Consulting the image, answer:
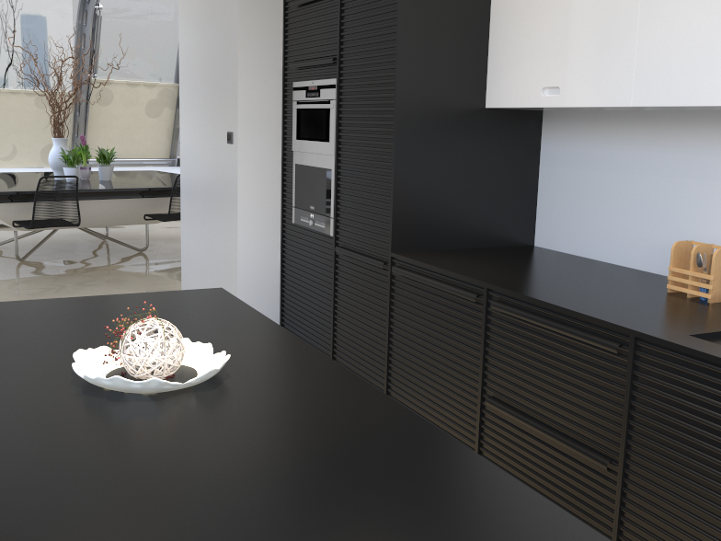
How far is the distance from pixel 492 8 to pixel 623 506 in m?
2.29

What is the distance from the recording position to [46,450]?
1.42 metres

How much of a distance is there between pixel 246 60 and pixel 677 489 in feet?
11.2

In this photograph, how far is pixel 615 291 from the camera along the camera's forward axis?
2.97 metres

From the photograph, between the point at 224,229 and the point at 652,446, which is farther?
the point at 224,229

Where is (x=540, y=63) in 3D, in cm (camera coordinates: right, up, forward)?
(76, 87, 344)

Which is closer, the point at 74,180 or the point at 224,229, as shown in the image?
the point at 224,229

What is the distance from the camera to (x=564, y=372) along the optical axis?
2694 millimetres

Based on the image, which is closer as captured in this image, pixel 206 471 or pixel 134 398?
pixel 206 471

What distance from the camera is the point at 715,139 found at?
307 centimetres

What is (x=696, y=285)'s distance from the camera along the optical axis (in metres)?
2.85

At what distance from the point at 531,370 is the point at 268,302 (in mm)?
2475

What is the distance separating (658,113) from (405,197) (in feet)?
3.71

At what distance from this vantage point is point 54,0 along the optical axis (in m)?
10.2

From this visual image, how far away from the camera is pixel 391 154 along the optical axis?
3.70m

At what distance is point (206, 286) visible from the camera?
18.4 feet

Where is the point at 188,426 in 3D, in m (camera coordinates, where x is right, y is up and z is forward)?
(-0.32, -0.29, 1.55)

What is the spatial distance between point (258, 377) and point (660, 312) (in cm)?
144

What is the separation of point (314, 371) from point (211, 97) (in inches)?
146

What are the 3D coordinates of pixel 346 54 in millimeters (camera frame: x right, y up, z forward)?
(-71, 1075, 4063)

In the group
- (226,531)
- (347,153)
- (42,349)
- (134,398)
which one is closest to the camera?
(226,531)

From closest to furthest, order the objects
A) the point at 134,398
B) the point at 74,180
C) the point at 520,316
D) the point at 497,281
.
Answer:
1. the point at 134,398
2. the point at 520,316
3. the point at 497,281
4. the point at 74,180

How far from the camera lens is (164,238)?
985cm
